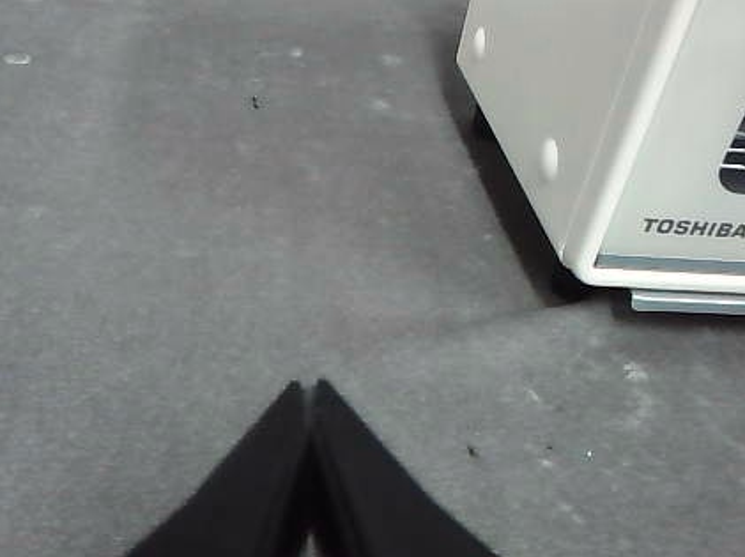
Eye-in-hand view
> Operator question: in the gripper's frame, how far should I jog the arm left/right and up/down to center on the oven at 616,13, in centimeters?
right 10.5, up 3.7
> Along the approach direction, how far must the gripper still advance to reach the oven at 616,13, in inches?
7.1
